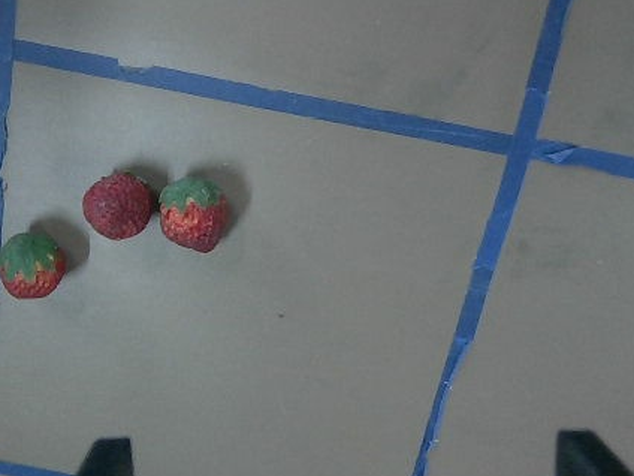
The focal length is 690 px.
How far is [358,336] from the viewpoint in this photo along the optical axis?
0.358 metres

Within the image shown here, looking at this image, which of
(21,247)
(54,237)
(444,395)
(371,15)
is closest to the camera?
(371,15)

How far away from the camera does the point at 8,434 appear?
387mm

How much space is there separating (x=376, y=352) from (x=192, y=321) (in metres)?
0.096

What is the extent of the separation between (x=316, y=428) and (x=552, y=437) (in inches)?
4.88

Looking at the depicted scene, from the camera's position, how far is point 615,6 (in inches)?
11.70

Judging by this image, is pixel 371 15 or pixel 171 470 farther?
pixel 171 470

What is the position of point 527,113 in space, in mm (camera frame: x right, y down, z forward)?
(95, -56, 315)

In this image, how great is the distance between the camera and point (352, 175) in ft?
1.076

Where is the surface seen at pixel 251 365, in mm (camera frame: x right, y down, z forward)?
(-34, 67, 366)

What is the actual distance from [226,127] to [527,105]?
137mm

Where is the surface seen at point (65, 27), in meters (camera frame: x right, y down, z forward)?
(-0.115, -0.095, 0.307)

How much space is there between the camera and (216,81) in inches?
12.35

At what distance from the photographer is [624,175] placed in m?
0.324

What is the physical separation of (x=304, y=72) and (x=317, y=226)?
74 millimetres

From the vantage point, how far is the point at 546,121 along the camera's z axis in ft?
1.036

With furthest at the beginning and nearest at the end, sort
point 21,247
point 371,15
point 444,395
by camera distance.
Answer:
point 444,395 > point 21,247 > point 371,15

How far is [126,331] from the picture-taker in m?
0.362

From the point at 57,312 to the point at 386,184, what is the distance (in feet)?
0.598

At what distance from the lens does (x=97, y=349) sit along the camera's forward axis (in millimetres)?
366

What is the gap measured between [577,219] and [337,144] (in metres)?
0.119

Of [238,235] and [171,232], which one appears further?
[238,235]

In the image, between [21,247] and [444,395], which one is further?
[444,395]
